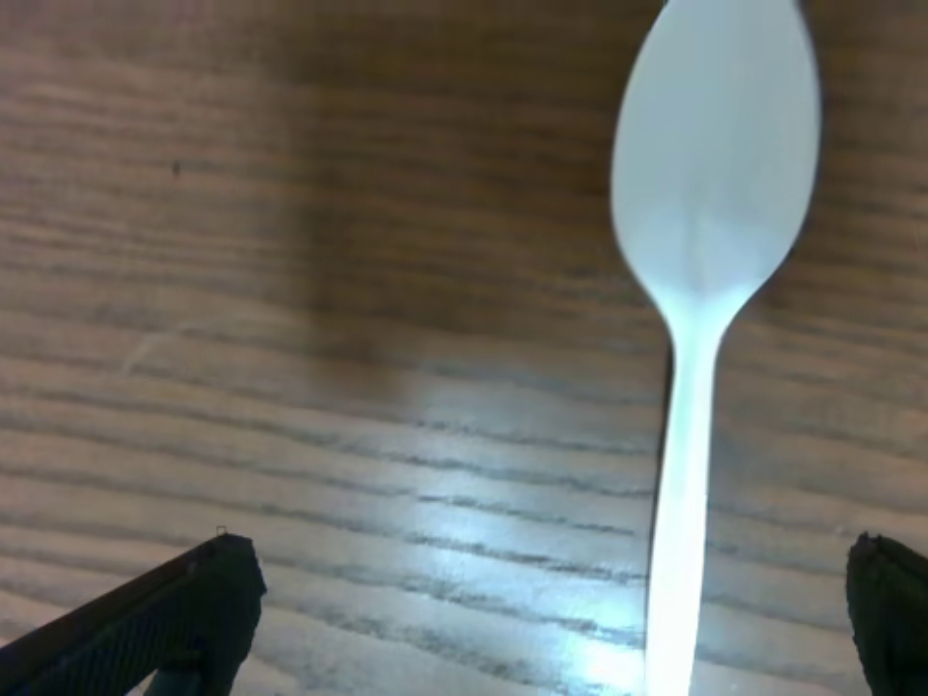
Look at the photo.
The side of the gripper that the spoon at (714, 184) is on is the right.
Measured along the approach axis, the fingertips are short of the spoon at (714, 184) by 0.052 m.
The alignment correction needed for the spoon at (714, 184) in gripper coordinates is 0.033 m right and 0.047 m up.
